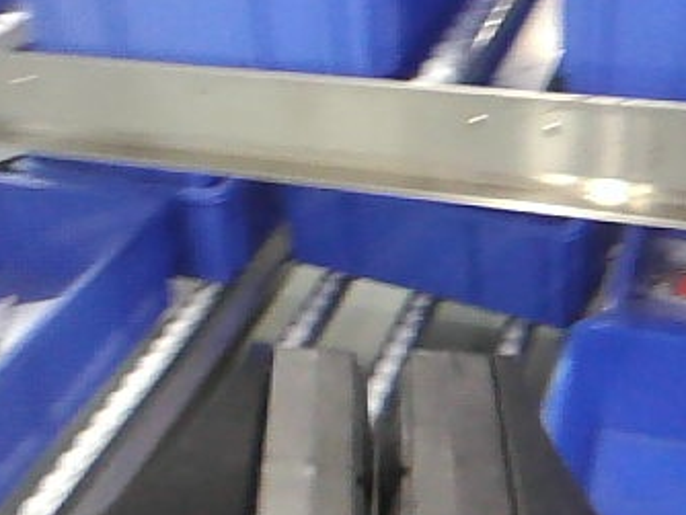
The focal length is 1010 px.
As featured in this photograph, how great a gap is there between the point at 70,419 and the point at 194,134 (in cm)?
54.1

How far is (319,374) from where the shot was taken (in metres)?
0.108

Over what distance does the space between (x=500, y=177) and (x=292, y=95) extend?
0.186 m

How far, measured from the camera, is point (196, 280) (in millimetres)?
1389

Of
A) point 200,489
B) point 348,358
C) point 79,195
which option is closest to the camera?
point 200,489

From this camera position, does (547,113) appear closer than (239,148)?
Yes

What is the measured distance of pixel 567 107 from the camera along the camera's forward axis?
72.0cm

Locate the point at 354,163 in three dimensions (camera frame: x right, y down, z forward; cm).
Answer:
(0.9, -7.9, 83.9)

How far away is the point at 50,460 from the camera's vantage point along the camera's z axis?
4.080 feet

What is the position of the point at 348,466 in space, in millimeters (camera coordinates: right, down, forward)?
(0, 19, 95)

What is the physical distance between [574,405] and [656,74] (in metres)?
0.576

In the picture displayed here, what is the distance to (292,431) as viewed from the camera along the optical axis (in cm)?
9.9

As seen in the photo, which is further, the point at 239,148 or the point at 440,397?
the point at 239,148

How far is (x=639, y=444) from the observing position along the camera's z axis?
1319 millimetres

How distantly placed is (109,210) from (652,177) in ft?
2.412

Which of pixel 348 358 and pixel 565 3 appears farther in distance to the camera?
pixel 565 3

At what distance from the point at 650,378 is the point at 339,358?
1.198 m

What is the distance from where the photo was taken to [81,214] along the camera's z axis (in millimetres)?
1361

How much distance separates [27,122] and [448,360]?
0.860m

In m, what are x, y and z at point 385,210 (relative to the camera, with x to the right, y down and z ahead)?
(0.060, -0.067, 1.429)

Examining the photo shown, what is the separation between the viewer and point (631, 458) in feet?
4.307

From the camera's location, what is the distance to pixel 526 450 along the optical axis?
9.9 cm

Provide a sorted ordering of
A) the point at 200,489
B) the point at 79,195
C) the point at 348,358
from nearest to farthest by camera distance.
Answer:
1. the point at 200,489
2. the point at 348,358
3. the point at 79,195
